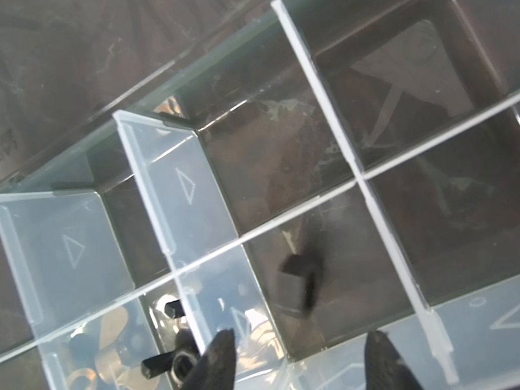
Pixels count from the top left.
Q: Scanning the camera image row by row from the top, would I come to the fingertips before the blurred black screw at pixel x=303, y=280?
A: no
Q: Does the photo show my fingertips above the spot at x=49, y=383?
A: yes
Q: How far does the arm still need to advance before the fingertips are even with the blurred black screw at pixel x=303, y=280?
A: 4.6 cm
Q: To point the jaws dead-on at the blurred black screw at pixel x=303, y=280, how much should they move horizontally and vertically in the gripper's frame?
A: right by 0.5 cm, down by 2.2 cm
